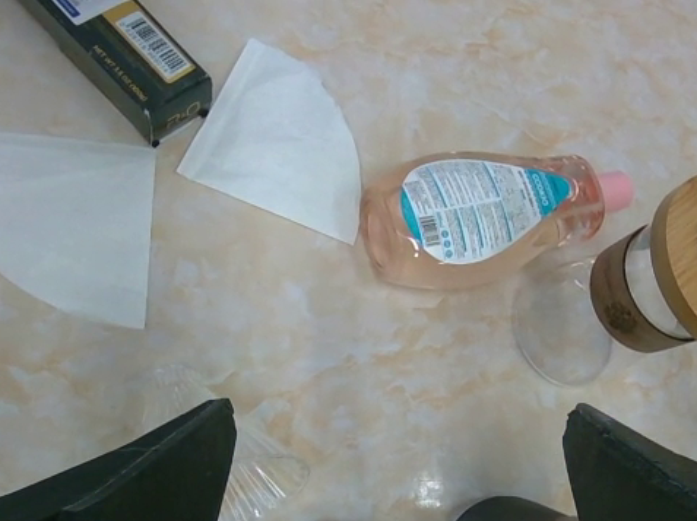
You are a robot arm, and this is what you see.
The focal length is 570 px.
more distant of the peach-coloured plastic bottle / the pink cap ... pink cap
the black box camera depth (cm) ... 31.6
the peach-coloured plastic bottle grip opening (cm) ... 8.2
